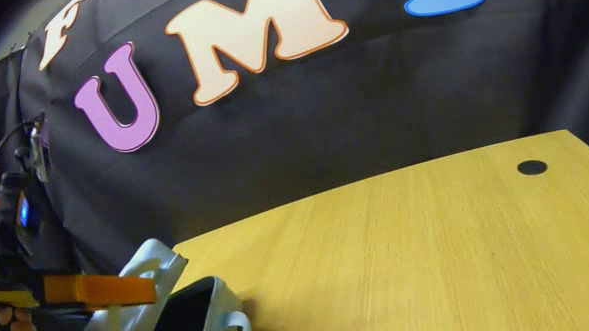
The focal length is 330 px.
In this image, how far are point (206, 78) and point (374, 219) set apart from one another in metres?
0.555

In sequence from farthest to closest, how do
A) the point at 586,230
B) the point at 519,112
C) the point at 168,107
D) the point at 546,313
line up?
the point at 168,107
the point at 519,112
the point at 586,230
the point at 546,313

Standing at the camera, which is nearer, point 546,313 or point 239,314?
point 546,313

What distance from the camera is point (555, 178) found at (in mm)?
416

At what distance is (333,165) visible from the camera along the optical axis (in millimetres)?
774

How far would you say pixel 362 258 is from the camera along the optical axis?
48.3 cm

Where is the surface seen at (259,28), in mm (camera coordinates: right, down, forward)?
(-111, -362, 688)

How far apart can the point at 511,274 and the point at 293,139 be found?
58.1 cm

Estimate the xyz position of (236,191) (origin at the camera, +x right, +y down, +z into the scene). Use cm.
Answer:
(-15.8, 7.1, 86.8)

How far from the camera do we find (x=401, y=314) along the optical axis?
0.337 metres

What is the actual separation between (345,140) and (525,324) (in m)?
0.582

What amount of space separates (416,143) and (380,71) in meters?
0.207

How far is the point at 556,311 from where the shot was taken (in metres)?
0.215

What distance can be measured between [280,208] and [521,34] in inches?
29.50

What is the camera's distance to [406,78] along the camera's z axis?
0.646 meters

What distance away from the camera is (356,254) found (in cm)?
50.2

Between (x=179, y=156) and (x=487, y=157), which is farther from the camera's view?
(x=179, y=156)

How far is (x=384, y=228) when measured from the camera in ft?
1.737

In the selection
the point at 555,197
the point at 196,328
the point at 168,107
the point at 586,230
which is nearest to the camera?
the point at 586,230

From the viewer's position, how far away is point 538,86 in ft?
1.814

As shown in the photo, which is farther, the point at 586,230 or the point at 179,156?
the point at 179,156

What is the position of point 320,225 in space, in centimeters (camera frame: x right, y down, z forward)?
(5.3, 13.9, 65.2)

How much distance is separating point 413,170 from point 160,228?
2.657 ft
